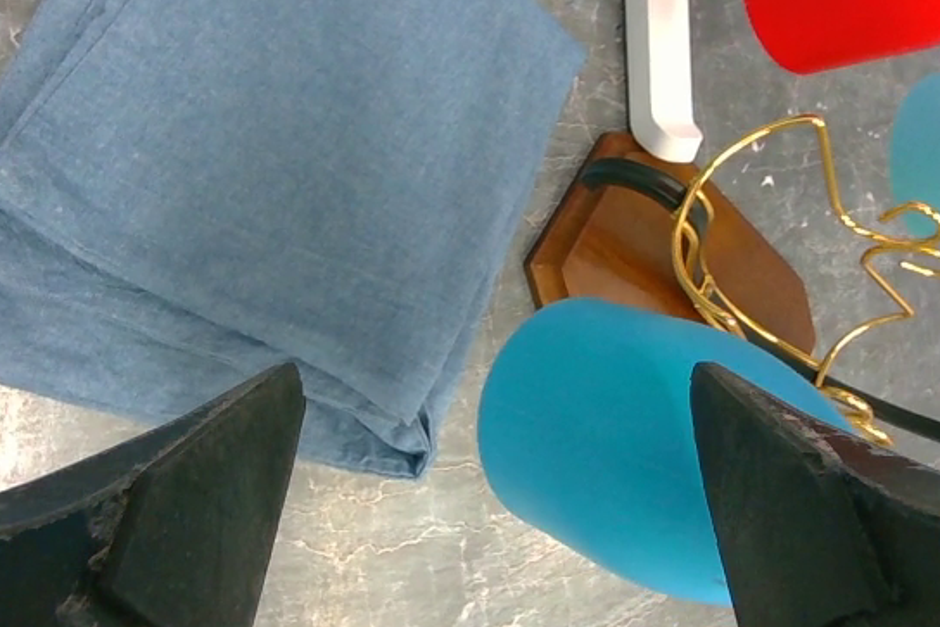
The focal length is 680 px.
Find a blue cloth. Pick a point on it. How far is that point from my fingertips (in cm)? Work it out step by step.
Where the fingertips would meet: at (492, 376), depth ≈ 14.9 cm
Blue cloth: at (256, 147), depth ≈ 27.0 cm
Ahead = object depth − fingertip depth = 27.0 − 14.9 = 12.1 cm
Right of the fingertips ≈ -9.7 cm
Down from the fingertips ≈ -7.6 cm
Distance = √(ahead² + right² + down²) = √(12.1² + (-9.7)² + (-7.6)²) = 17.3 cm
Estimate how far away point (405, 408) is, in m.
0.288
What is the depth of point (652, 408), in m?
0.166
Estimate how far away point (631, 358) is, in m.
0.178
